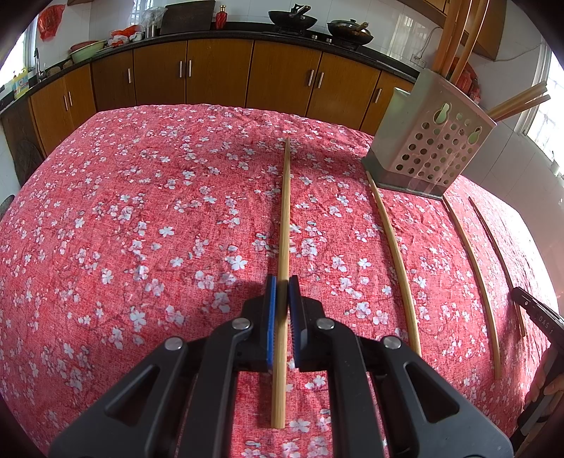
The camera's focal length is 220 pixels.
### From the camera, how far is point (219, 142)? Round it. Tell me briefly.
I'd say 22 centimeters.

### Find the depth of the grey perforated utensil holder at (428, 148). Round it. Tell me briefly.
It's 18 centimeters away.

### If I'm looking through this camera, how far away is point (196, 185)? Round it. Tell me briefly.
Somewhere near 17 centimeters.

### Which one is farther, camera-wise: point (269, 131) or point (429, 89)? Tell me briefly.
point (269, 131)

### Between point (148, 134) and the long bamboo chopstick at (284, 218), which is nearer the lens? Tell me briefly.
The long bamboo chopstick at (284, 218) is nearer the lens.

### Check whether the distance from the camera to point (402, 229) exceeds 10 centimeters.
yep

